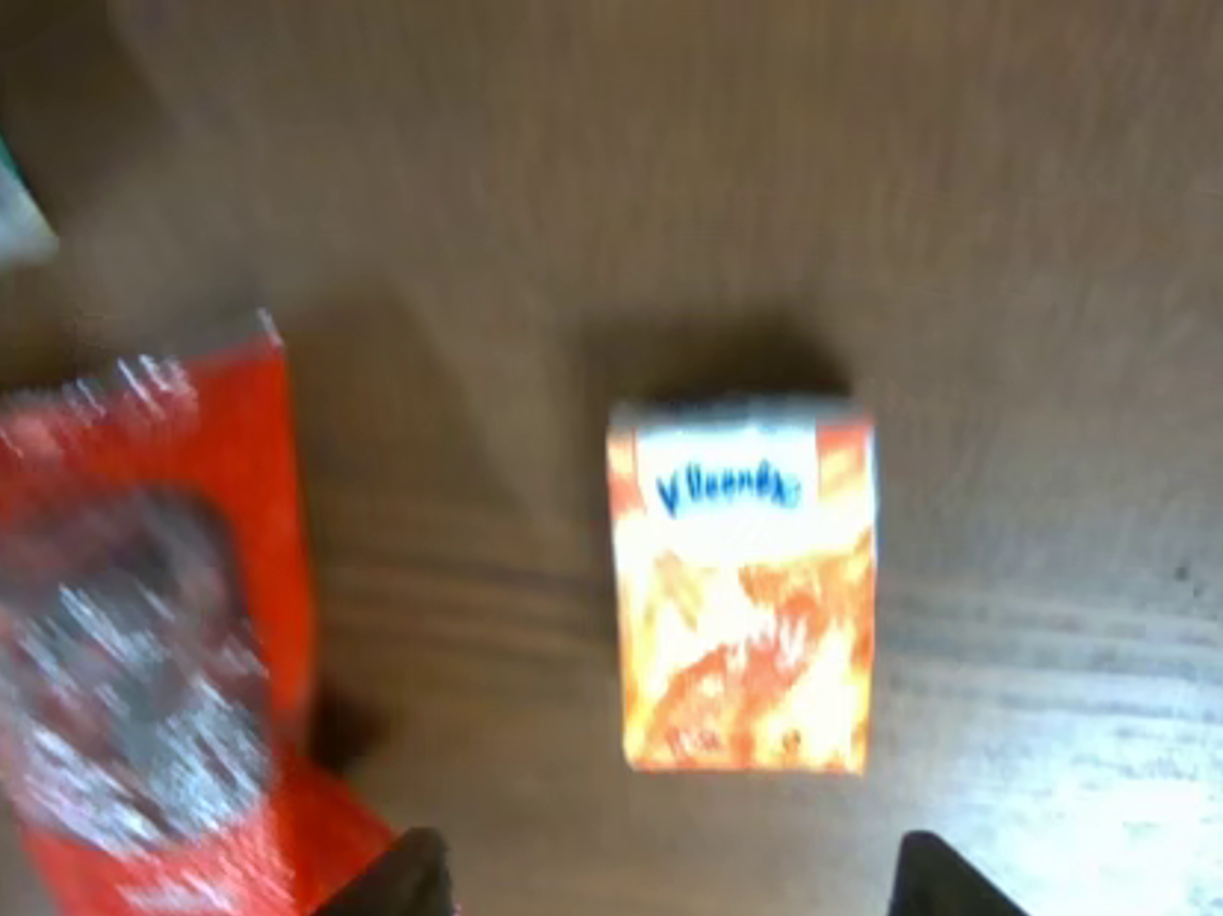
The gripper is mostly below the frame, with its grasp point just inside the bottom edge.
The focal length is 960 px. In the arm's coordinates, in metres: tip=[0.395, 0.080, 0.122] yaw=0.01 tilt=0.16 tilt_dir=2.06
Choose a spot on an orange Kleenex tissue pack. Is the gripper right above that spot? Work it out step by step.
Orange Kleenex tissue pack: pixel (742, 483)
Where the gripper would land: (705, 573)
Error right in the image ≈ 0.007 m
Error up in the image ≈ 0.018 m
Image right, in the arm's axes = (cos(yaw), sin(yaw)) = (cos(0.01), sin(0.01)) = (1.000, 0.010)
Image up, in the arm's axes = (-sin(yaw), cos(yaw)) = (-0.010, 1.000)
Move = error right · image right + error up · image up = 0.007 · (1.000, 0.010) + 0.018 · (-0.010, 1.000) = (0.007, 0.018) m
Goal = tip + move = (0.395, 0.080) + (0.007, 0.018) = (0.402, 0.098) m
Distance to move = √(0.007² + 0.018²) = 0.019 m
Lined up (within 0.02 m)? 0.019 < 0.02, so yes
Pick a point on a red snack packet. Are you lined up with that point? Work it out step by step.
Red snack packet: pixel (87, 518)
Where the gripper would land: (705, 573)
Error right in the image ≈ -0.128 m
Error up in the image ≈ 0.006 m
Image right, in the arm's axes = (cos(yaw), sin(yaw)) = (cos(0.01), sin(0.01)) = (1.000, 0.010)
Image up, in the arm's axes = (-sin(yaw), cos(yaw)) = (-0.010, 1.000)
Move = error right · image right + error up · image up = -0.128 · (1.000, 0.010) + 0.006 · (-0.010, 1.000) = (-0.128, 0.005) m
Goal = tip + move = (0.395, 0.080) + (-0.128, 0.005) = (0.267, 0.085) m
Distance to move = √((-0.128)² + 0.005²) = 0.128 m
Lined up (within 0.02 m)? 0.128 ≥ 0.02, so no
